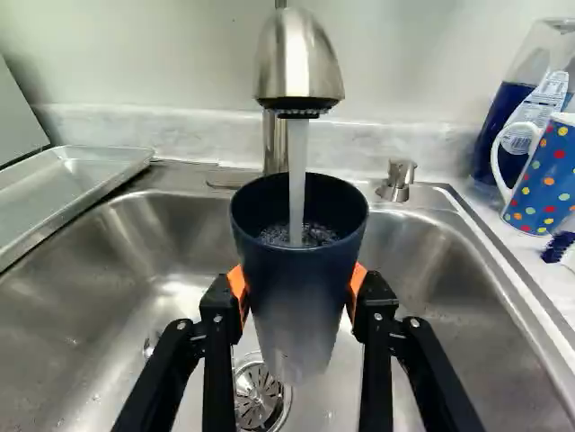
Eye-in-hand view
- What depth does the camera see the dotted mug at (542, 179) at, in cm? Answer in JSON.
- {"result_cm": 25.6}
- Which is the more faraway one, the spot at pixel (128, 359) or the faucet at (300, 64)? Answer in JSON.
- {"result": "spot at pixel (128, 359)"}
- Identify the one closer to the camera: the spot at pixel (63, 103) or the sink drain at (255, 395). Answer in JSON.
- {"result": "sink drain at (255, 395)"}
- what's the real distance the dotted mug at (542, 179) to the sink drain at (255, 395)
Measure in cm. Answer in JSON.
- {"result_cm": 48.9}
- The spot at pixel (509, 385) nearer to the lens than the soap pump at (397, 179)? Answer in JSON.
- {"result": true}
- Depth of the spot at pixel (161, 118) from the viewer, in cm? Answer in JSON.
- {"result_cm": 40.9}
